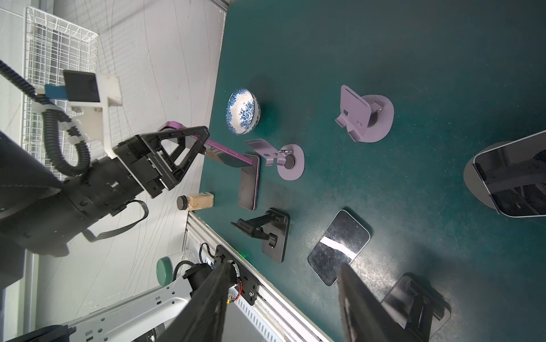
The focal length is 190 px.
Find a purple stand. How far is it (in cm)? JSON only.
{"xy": [366, 116], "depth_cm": 28.6}
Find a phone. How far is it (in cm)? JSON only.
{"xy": [345, 238], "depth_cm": 37.7}
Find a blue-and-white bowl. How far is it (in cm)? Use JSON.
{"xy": [243, 106], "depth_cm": 53.2}
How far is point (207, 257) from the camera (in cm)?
67.4
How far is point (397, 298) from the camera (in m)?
0.320
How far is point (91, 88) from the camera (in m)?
0.201
